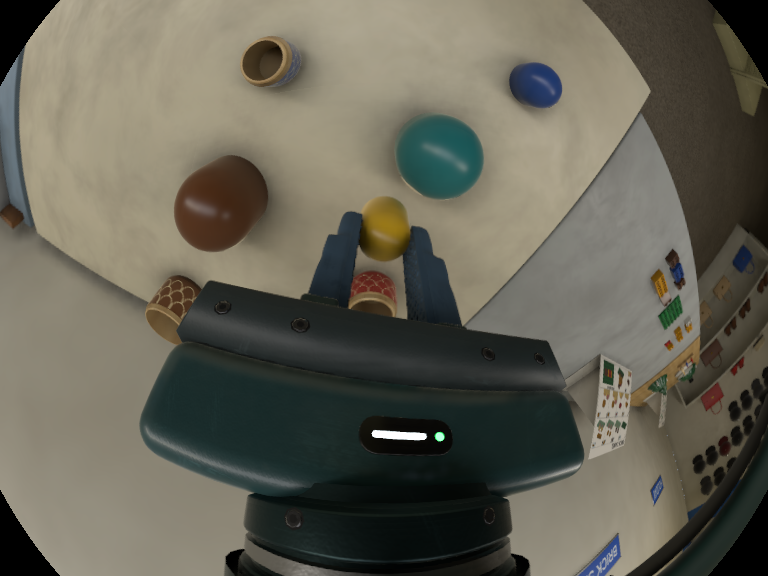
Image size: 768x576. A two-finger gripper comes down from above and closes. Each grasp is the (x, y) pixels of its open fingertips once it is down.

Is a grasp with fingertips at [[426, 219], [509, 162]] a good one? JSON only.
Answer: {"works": false, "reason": "slips"}

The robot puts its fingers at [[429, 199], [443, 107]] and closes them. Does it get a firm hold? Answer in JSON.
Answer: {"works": true}

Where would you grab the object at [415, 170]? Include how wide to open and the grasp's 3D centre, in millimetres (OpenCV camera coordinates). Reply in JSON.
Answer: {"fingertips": [[396, 189], [482, 122]], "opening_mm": 90, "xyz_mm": [43, -104, 184]}

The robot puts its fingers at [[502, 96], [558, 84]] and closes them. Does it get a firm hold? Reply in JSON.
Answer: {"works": true}

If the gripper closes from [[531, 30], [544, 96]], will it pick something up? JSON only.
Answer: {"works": false, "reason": "finger_hits_object"}

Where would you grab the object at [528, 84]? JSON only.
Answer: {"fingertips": [[525, 51], [533, 118]]}

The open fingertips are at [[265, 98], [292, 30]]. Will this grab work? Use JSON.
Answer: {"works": true}

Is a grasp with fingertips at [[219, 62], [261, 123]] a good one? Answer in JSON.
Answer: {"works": false, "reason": "misses"}

